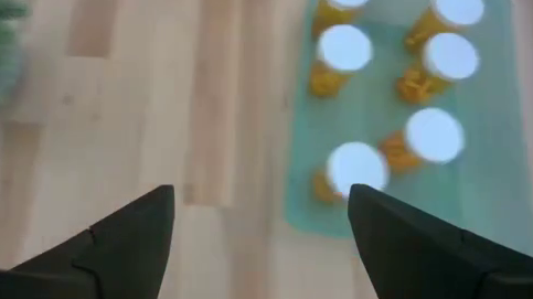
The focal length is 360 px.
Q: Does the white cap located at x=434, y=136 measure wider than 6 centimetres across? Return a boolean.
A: false
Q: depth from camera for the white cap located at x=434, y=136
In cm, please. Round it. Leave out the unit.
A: 29
